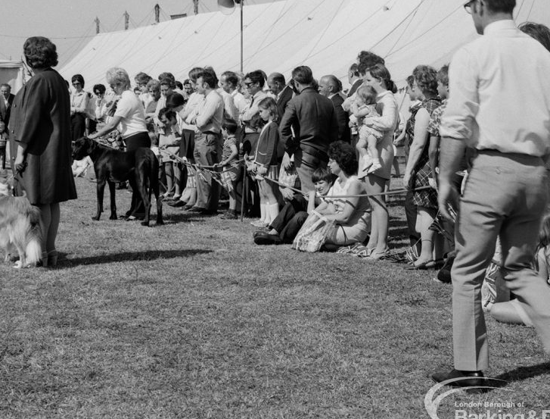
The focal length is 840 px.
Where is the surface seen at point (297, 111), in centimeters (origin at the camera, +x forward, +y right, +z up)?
(899, 24, 105)

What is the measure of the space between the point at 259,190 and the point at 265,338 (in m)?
5.40

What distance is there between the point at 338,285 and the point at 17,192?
290cm

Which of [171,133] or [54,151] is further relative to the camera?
[171,133]

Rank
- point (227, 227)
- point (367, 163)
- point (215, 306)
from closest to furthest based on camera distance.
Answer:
point (215, 306)
point (367, 163)
point (227, 227)

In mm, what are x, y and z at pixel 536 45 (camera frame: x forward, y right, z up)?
(3688, 1147, 722)

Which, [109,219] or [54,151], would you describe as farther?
[109,219]

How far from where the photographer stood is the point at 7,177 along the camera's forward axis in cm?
748

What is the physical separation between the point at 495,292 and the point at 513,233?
6.81ft

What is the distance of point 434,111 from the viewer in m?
6.65

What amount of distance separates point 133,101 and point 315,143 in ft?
7.83

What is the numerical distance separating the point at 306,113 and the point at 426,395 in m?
5.29

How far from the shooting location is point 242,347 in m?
4.80

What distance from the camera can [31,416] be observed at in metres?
3.67

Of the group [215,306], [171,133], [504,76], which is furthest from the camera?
[171,133]

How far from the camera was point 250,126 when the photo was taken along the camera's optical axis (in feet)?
35.4

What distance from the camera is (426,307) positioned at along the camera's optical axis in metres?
5.92

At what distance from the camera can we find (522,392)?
4046mm

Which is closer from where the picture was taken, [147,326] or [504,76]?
[504,76]

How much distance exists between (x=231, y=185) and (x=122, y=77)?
6.43ft

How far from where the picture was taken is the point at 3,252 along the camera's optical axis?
7.59 m

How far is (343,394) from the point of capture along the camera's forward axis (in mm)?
4019

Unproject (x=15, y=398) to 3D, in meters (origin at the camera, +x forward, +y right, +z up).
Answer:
(3.88, -1.19, -0.87)
